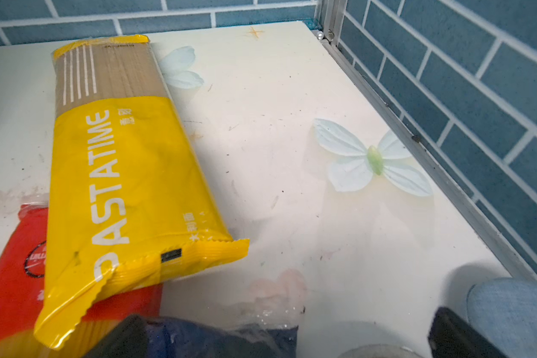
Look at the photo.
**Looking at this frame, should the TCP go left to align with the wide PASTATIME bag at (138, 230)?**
yes

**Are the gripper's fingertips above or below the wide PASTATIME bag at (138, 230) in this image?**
below

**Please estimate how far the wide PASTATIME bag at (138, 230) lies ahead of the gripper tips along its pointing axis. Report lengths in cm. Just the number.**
4.9

